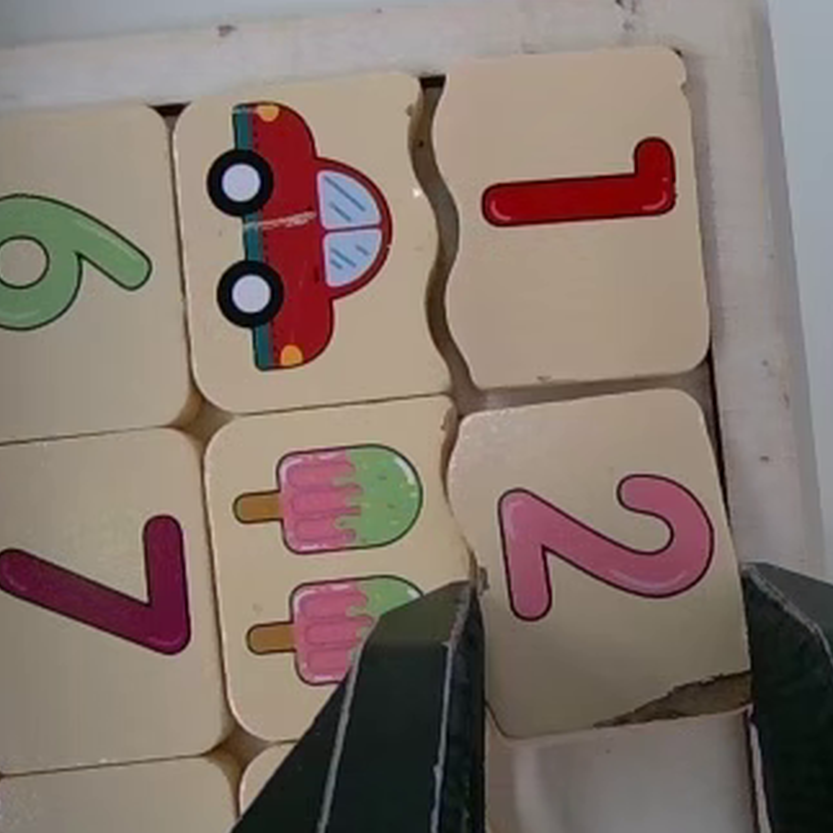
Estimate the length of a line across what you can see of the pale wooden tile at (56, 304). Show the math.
True span ≈ 3.7 cm
Endpoints: (37, 111), (69, 435)
Span in pixels = sqrt((69 - 37)^2 + (435 - 111)^2) = 326 px
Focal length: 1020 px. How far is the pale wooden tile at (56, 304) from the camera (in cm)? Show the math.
Depth = focal length * true span / span in pixels = 1020 * 3.7 / 326 = 11.6 cm
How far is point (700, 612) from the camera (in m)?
0.103
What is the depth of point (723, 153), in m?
0.114
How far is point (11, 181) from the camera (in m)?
0.112
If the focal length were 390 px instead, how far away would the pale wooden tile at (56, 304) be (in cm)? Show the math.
Depth = focal length * true span / span in pixels = 390 * 3.7 / 326 = 4.4 cm
